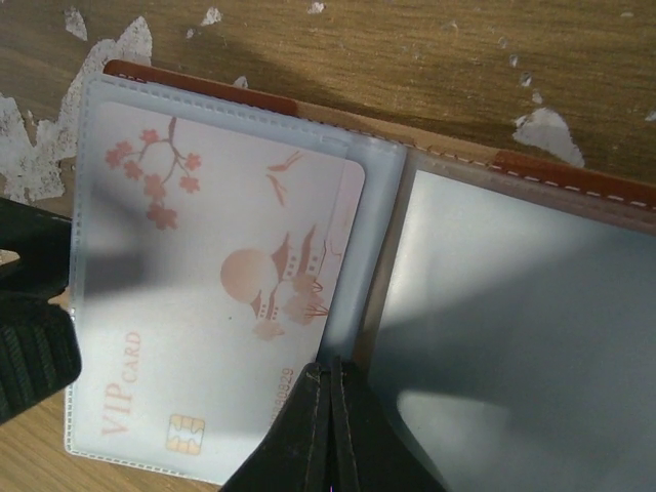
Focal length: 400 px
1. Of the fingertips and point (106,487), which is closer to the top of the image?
the fingertips
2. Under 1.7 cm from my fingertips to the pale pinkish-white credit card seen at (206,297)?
no
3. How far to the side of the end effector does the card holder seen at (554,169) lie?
right: 4.0 cm
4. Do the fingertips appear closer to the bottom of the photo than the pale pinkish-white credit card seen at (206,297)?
yes
